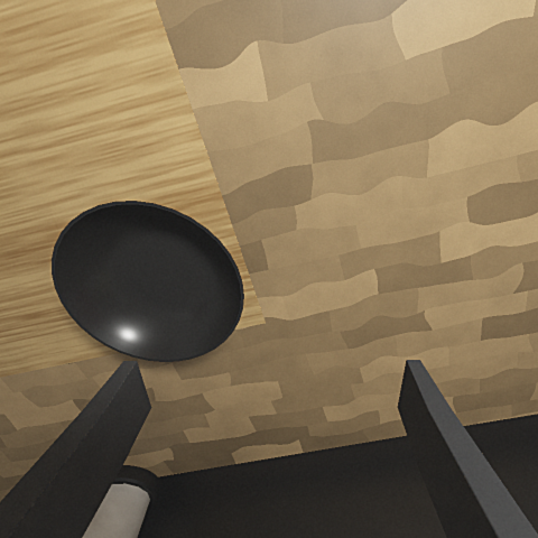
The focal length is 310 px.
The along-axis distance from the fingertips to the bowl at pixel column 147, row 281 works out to 20 cm.
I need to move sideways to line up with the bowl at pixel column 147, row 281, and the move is 14 cm left.
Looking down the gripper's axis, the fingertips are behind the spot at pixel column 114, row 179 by 20 cm.
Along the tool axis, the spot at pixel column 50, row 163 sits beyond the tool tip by 20 cm.
